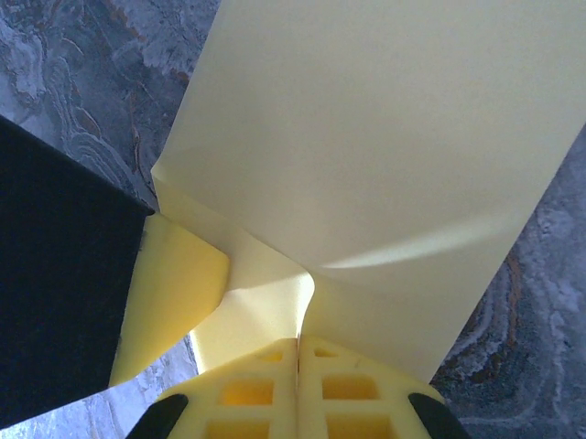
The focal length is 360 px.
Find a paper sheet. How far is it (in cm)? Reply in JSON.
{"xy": [385, 141], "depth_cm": 8.7}
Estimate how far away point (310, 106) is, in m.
0.095
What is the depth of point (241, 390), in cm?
7.2
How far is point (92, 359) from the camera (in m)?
0.066
